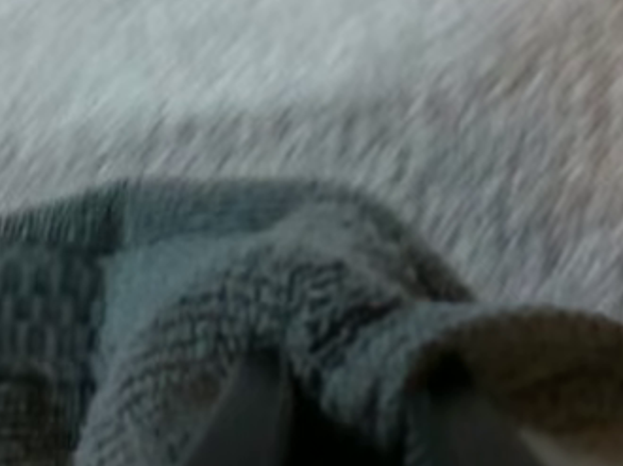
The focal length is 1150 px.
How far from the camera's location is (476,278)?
0.791ft

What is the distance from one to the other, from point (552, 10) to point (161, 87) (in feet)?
0.317

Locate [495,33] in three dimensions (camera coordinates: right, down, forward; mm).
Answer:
(38, -41, 235)

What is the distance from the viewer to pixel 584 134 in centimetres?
22.9

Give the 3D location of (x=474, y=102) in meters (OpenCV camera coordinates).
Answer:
(0.034, -0.027, 0.238)

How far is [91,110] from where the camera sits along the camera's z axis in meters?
0.285

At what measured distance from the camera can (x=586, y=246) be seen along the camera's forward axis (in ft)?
0.755

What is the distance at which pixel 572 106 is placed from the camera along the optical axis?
0.752 feet

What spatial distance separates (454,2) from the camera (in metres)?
0.238

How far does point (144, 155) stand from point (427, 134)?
7.4cm

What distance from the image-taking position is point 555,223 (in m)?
0.232

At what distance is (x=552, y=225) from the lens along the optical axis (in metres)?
0.233

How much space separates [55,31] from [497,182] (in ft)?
0.402

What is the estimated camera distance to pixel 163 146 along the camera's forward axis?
276 mm

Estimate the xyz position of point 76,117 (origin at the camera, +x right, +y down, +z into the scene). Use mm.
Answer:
(-59, -29, 287)

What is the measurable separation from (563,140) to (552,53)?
18 mm

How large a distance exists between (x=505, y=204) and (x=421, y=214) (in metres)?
0.018

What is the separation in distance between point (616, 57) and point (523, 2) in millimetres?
22
